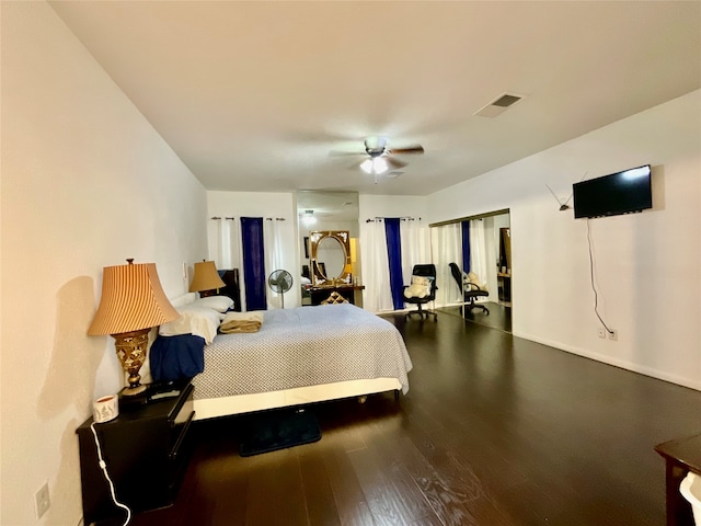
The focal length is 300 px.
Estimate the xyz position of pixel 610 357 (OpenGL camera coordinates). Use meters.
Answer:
(2.78, -1.01, -3.24)

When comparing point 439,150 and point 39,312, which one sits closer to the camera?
point 39,312

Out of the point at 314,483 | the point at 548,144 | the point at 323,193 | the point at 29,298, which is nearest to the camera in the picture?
the point at 29,298

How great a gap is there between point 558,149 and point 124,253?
4.51m

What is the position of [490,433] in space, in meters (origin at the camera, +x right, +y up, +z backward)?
(0.98, -1.20, -2.13)

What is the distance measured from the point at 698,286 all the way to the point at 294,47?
367 centimetres

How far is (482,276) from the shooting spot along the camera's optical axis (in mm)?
6273

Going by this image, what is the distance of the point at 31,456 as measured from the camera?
3.81ft

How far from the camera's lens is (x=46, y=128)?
132cm

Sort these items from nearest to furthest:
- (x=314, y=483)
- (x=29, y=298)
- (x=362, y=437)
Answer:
(x=29, y=298)
(x=314, y=483)
(x=362, y=437)

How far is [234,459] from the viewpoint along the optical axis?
6.42 feet

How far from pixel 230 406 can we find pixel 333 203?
4.10 meters

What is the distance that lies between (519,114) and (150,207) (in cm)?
328

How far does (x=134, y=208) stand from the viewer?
2135 millimetres

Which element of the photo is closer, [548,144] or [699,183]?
[699,183]

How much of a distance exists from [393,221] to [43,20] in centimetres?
541

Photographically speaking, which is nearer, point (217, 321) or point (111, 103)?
point (111, 103)

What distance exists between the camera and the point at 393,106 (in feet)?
8.10

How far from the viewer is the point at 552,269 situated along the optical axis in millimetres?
3855

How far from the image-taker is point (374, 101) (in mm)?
2375

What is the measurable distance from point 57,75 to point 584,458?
3514 mm

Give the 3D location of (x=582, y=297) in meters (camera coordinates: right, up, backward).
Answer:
(2.69, -0.40, -3.51)

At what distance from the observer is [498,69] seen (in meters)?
2.03
